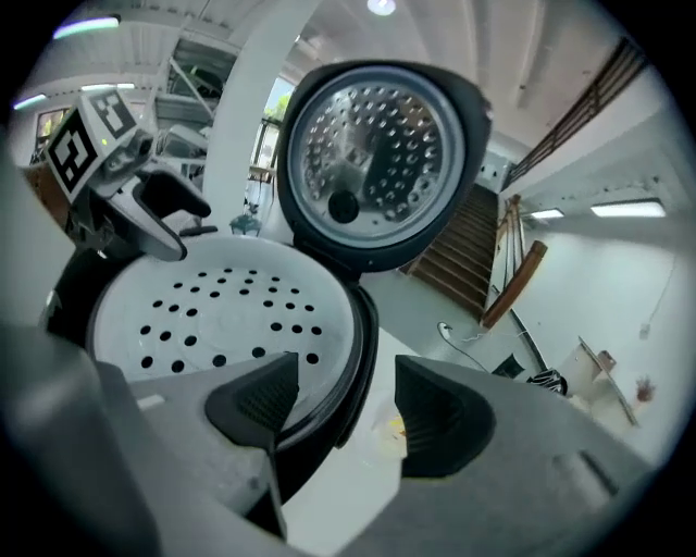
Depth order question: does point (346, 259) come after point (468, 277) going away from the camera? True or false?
False.
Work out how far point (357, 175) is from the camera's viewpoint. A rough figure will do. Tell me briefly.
Its depth is about 19 cm.
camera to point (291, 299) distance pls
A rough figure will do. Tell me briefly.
Estimated at 16 cm.
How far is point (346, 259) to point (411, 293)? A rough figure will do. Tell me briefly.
182 cm
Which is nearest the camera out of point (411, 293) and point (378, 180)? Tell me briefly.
Point (378, 180), I think.
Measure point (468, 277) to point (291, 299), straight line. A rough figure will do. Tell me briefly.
281 cm or so.
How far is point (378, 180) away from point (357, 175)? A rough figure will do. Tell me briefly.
My estimate is 3 cm.
